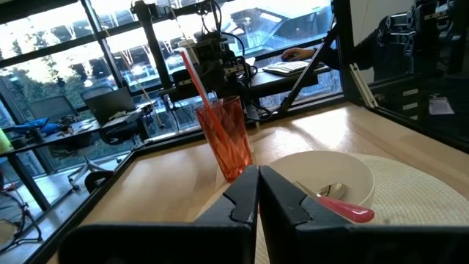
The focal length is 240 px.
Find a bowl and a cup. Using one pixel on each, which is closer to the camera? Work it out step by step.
Bowl: pixel (319, 169), depth ≈ 39.4 cm
Cup: pixel (229, 143), depth ≈ 44.3 cm
Depths: 39.4 < 44.3
Closer to the camera: bowl
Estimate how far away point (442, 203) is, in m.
0.291
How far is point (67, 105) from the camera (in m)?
3.021
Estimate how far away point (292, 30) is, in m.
3.048
